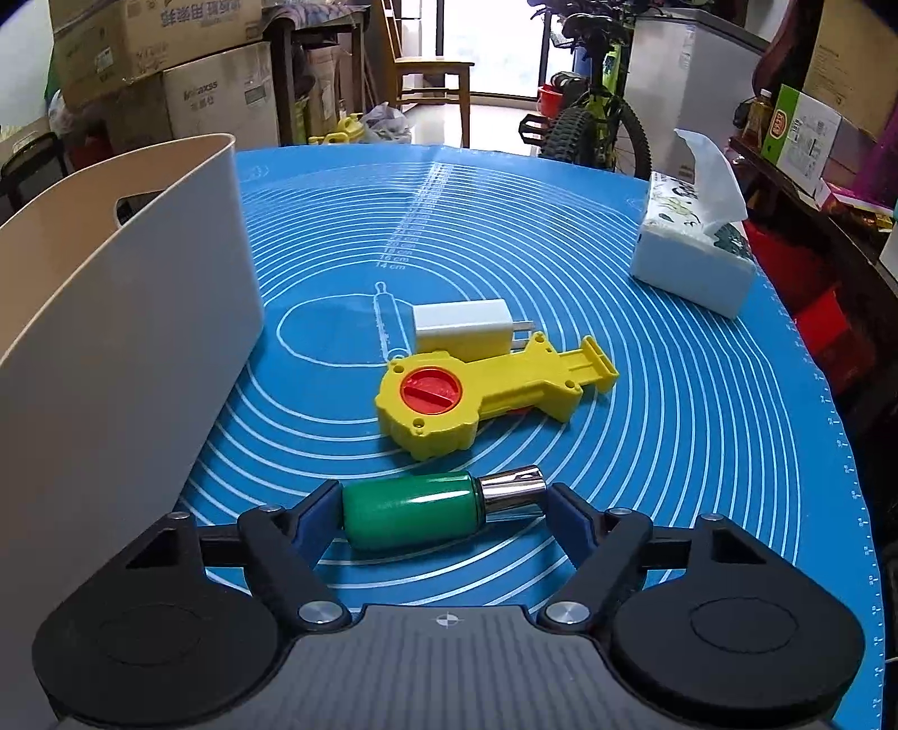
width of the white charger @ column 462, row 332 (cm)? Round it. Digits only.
3
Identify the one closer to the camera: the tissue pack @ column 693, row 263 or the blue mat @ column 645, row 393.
blue mat
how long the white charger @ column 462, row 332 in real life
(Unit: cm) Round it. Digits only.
5
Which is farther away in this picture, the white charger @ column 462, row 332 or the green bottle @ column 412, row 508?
white charger
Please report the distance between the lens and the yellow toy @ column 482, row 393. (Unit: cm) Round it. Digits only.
18
